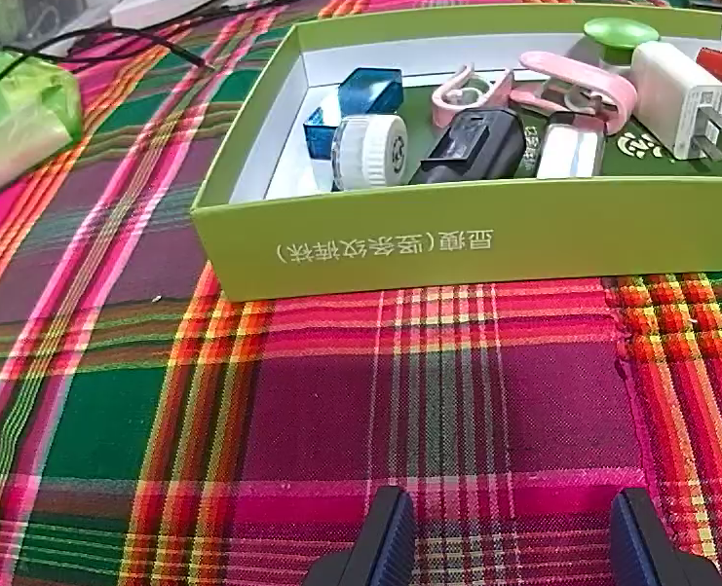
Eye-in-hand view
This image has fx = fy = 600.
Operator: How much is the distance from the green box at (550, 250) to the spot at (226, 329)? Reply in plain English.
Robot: Roughly 9.6 cm.
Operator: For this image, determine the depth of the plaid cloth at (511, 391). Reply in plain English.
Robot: Estimated at 14.2 cm.
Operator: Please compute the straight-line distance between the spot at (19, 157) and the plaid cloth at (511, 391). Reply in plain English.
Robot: Around 28.3 cm.
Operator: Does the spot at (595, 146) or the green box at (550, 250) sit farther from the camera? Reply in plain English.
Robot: The spot at (595, 146).
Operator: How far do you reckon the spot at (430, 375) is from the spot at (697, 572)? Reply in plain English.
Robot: Straight line: 8.5 cm.
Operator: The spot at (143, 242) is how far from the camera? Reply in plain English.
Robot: Roughly 21.9 cm from the viewpoint.
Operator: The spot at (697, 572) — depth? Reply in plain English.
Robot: Looks like 7.5 cm.
